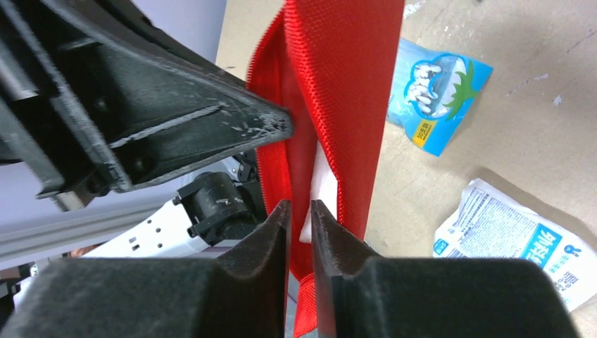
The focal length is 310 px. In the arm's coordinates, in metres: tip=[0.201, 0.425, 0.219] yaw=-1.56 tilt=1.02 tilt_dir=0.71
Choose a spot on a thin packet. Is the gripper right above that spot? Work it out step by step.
Thin packet: pixel (440, 79)
Going straight down, the gripper lands at: (458, 162)
Gap right in the image ≈ -0.016 m
Gap up in the image ≈ 0.076 m
Image right, in the arm's axes = (cos(yaw), sin(yaw)) = (cos(-1.56), sin(-1.56)) = (0.011, -1.000)
Image up, in the arm's axes = (-sin(yaw), cos(yaw)) = (1.000, 0.011)
Move = gap right × image right + gap up × image up = -0.016 × (0.011, -1.000) + 0.076 × (1.000, 0.011) = (0.076, 0.017) m
New position = tip + move = (0.201, 0.425) + (0.076, 0.017) = (0.277, 0.442) m
Distance to move = √(0.076² + 0.017²) = 0.078 m
Lined up (within 0.02 m)? 0.078 ≥ 0.02, so no
